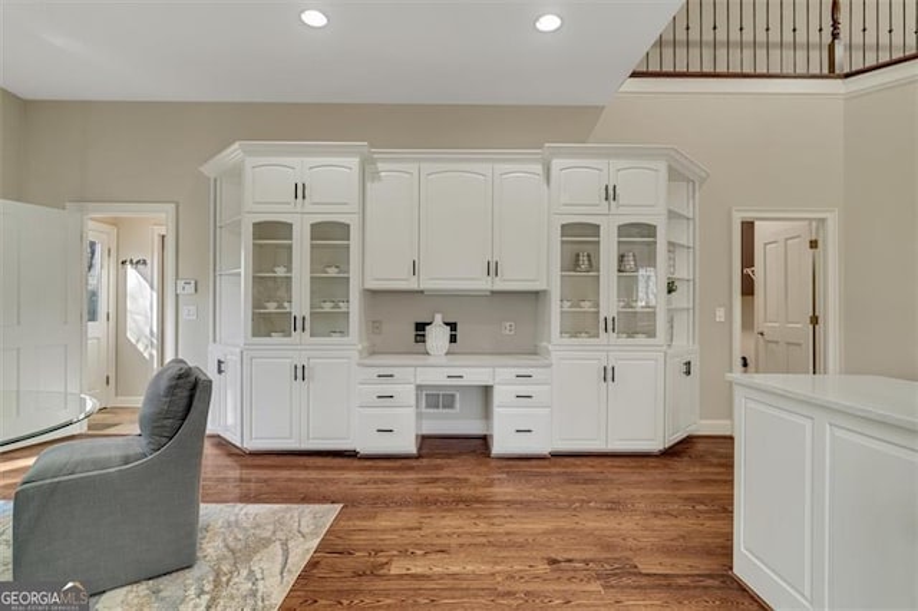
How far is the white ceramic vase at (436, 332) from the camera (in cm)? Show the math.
Opposite edges: (437, 313), (437, 356)
Real size: about 38.1 cm
Apparent size = 356 - 313 = 43 px
Focal length: about 460 px
Distance = focal length * real size / apparent size = 460 * 38.1 / 43 = 407.6 cm
